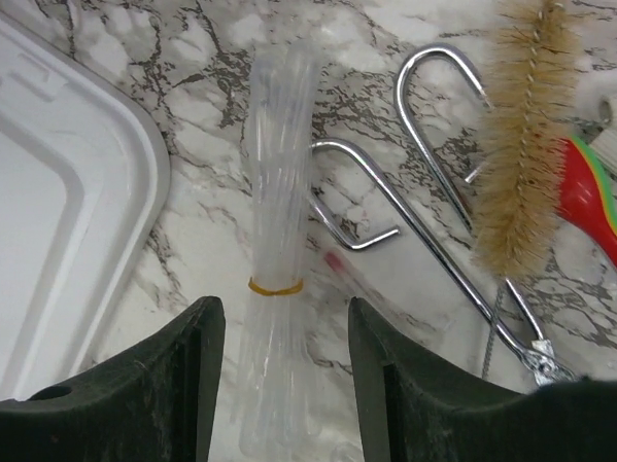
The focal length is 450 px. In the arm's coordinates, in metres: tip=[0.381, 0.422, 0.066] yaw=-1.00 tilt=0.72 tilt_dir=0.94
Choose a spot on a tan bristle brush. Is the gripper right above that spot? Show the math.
Tan bristle brush: pixel (529, 76)
Spot straight below the gripper: (320, 272)
Error right in the image ~ 0.071 m
Error up in the image ~ 0.071 m
Image right, in the arm's axes = (cos(yaw), sin(yaw)) = (cos(-1.00), sin(-1.00)) = (0.540, -0.841)
Image up, in the arm's axes = (-sin(yaw), cos(yaw)) = (0.841, 0.540)
Move = error right * image right + error up * image up = 0.071 * (0.540, -0.841) + 0.071 * (0.841, 0.540) = (0.098, -0.021) m
New position = tip + move = (0.381, 0.422) + (0.098, -0.021) = (0.479, 0.401) m
Length of the move = sqrt(0.098**2 + (-0.021)**2) = 0.100 m
Lined up (within 0.02 m)? 0.100 >= 0.02, so no
